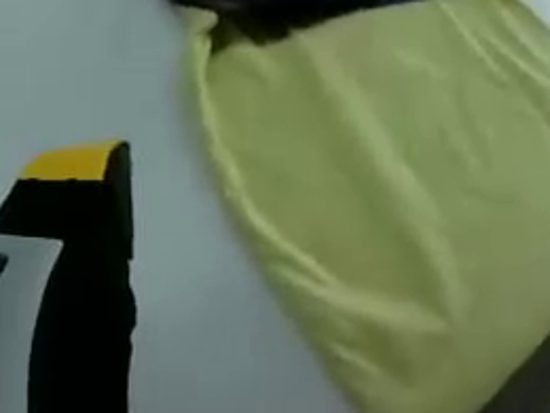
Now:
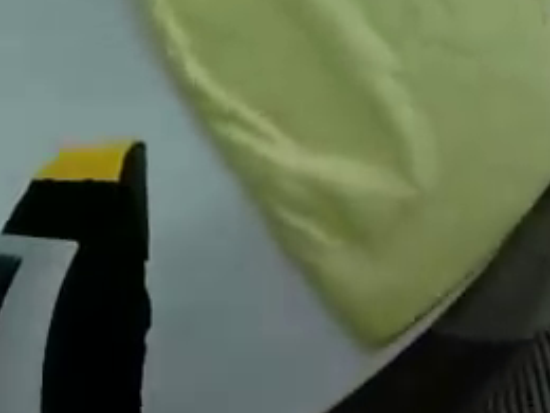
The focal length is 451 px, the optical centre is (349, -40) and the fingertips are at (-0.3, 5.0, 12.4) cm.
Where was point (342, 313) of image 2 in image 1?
out of view
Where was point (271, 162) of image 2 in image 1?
[322, 301]
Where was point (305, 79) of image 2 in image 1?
[354, 224]
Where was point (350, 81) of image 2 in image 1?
[394, 227]
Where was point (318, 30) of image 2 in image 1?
[366, 175]
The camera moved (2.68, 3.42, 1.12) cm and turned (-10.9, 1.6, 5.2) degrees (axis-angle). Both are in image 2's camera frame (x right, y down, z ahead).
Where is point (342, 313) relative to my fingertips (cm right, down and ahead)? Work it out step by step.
In image 1: out of view, so can't triangulate
Estimated depth ≈ 13.0 cm
Right of the camera ≈ -0.2 cm
Down from the camera ≈ 13.1 cm
Offset = (right, down, depth) − fingertips = (-0.2, 13.1, 13.0) − (-0.3, 5.0, 12.4) = (0.1, 8.1, 0.6) cm
Is that point where the fingertips would close? no
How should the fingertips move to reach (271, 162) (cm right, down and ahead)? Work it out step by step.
In image 1: (322, 301)
Lens distortion: too large to triangulate
Estimated depth ≈ 16.4 cm
Right of the camera ≈ -3.1 cm
Down from the camera ≈ 8.0 cm
Offset = (right, down, depth) − fingertips = (-3.1, 8.0, 16.4) − (-0.3, 5.0, 12.4) = (-2.8, 3.0, 4.0) cm
Is that point where the fingertips would close? no
